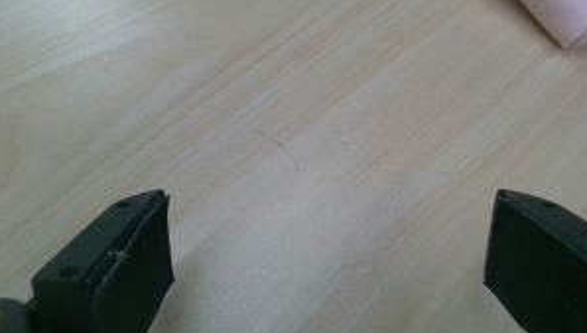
Find the depth of the spot at (562, 330). (in centimetres) Just the number.
Answer:
7.2
Distance to the spot at (316, 134) exceeds distance to the spot at (211, 296) by how much, in centimetres? Just the number.
Answer:
3.1
What's the straight distance from the spot at (562, 330) over to the spot at (211, 296), in centimetres? Just the number.
Answer:
7.9
distance camera the spot at (347, 138)
(in centimetres) Just the number.
Answer:
14.3
The spot at (457, 117) closer than 10 centimetres to the lens? Answer yes or no.
Answer:
No
